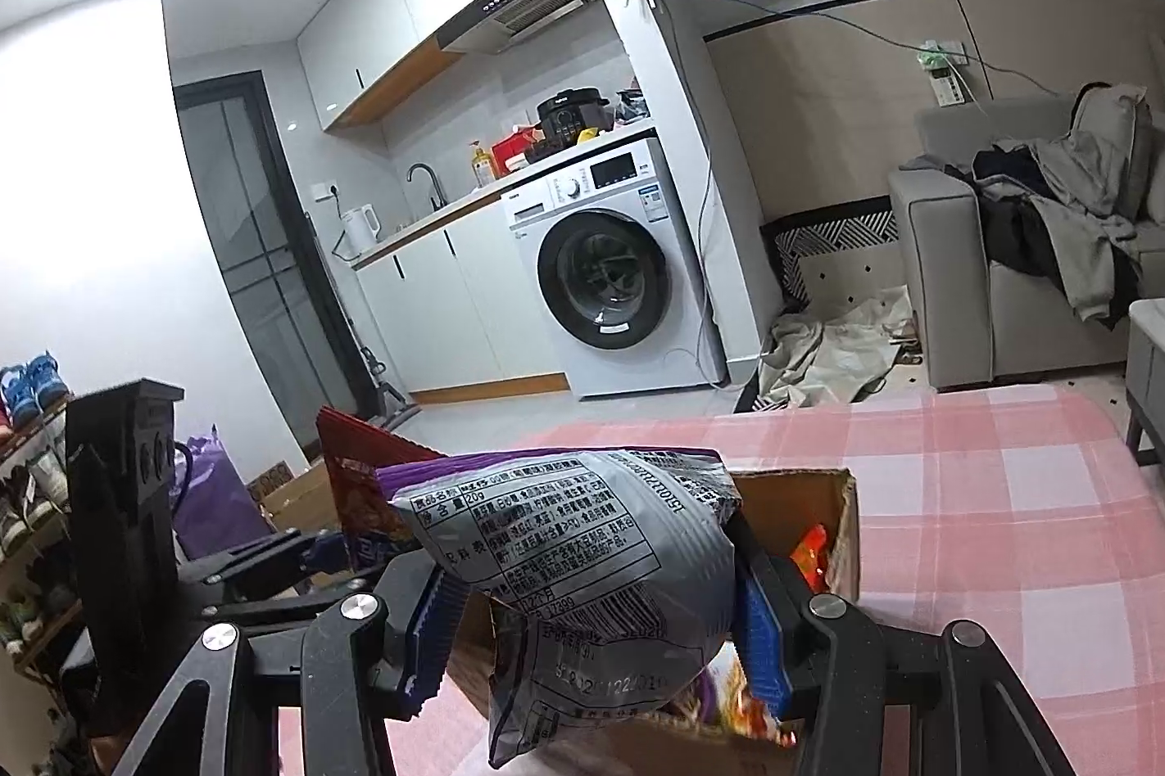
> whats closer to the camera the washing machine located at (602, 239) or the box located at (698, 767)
The box is in front.
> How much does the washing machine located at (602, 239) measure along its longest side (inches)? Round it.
close to 37 inches
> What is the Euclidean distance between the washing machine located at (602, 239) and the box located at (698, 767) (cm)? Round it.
Straight line: 188 centimetres.
